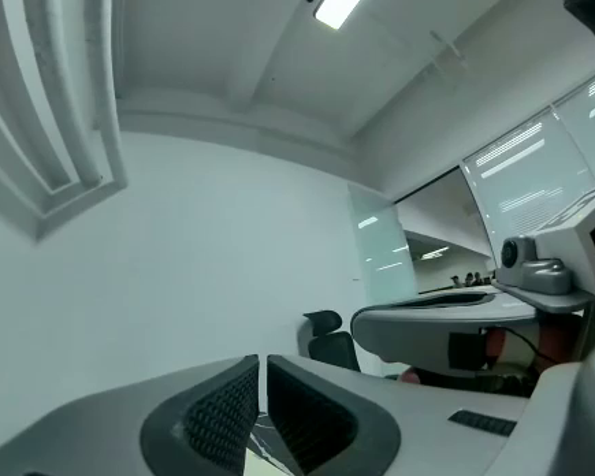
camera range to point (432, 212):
406 centimeters
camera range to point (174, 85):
186 centimeters
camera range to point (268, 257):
153 centimeters
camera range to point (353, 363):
133 centimeters
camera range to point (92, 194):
100 centimeters
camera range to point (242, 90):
213 centimeters
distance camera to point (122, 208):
109 centimeters
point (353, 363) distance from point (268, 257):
99 centimeters
